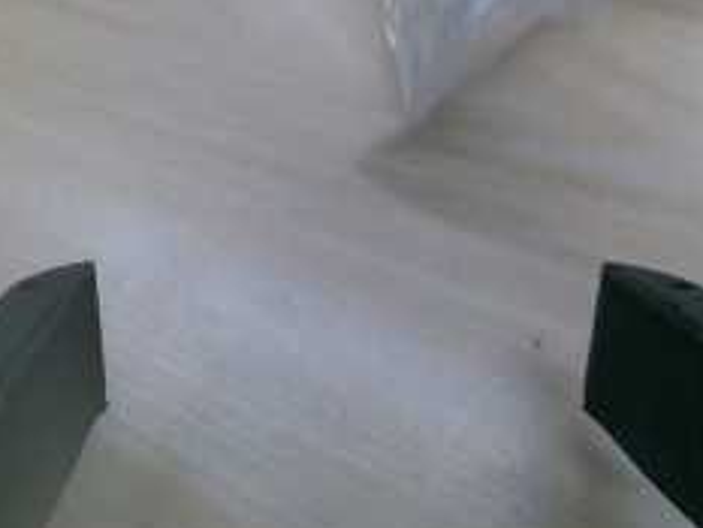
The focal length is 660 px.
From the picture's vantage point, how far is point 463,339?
0.124 meters

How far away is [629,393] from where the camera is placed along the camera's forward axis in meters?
0.088

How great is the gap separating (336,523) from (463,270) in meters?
0.053

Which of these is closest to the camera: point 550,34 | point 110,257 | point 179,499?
point 179,499

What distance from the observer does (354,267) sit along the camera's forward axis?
0.132 m

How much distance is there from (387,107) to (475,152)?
0.073ft

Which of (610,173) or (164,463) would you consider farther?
(610,173)

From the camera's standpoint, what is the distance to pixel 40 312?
0.078m

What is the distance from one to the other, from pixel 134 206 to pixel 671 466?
0.355 feet

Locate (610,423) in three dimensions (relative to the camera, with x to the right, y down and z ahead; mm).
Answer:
(40, 25, 107)

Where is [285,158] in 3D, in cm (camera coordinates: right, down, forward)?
(-1.5, -2.3, 14.4)

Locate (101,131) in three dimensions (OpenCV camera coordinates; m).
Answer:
(-0.059, -0.031, 0.149)

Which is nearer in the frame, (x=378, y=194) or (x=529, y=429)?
(x=529, y=429)

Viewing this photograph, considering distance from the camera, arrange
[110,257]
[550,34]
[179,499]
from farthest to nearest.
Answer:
[550,34], [110,257], [179,499]

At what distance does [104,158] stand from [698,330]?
121 mm

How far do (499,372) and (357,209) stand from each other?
0.141 feet

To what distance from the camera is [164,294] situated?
0.129m

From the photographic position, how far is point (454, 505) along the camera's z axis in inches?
4.35

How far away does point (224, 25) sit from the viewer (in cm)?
16.3

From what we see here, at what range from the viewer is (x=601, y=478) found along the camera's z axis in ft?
0.370

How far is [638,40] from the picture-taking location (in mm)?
158

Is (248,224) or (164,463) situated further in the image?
(248,224)
